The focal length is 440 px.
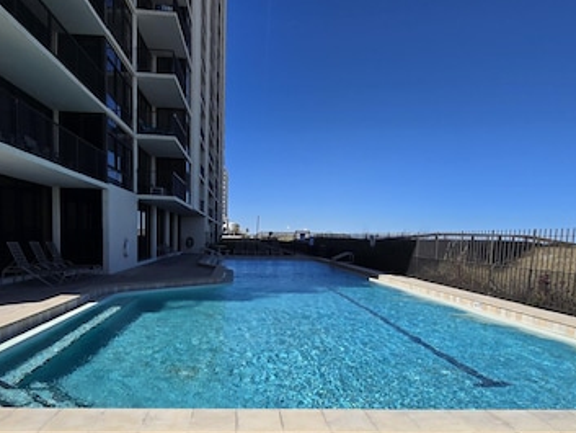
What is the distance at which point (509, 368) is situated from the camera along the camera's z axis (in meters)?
6.45

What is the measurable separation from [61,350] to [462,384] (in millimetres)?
5865

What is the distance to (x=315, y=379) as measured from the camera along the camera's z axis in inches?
223

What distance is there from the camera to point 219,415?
10.5 ft

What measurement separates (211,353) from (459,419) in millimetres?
4174

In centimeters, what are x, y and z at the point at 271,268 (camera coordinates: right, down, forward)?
(-93, 292, 2305)

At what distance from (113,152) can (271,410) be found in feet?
46.7

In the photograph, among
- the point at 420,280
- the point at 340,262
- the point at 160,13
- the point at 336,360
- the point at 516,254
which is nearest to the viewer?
the point at 336,360

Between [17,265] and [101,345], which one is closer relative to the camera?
[101,345]

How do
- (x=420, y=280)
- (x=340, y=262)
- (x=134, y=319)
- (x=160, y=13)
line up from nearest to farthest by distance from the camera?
(x=134, y=319)
(x=420, y=280)
(x=160, y=13)
(x=340, y=262)

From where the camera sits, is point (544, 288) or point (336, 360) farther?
point (544, 288)

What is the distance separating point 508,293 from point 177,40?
19211mm

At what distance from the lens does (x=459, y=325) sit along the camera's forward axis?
9.07m

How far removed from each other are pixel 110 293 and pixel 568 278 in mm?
10268

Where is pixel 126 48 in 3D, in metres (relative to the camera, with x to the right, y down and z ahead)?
(-6.35, -6.40, 17.52)

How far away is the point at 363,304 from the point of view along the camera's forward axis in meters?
11.7

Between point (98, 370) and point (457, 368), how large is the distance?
5167 mm

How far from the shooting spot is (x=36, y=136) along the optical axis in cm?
1096

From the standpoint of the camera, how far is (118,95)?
1654 cm

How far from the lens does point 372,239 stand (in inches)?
855

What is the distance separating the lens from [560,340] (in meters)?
7.74

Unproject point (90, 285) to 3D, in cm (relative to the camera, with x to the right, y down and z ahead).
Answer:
(-519, 184, 1098)

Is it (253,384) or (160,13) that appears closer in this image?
(253,384)
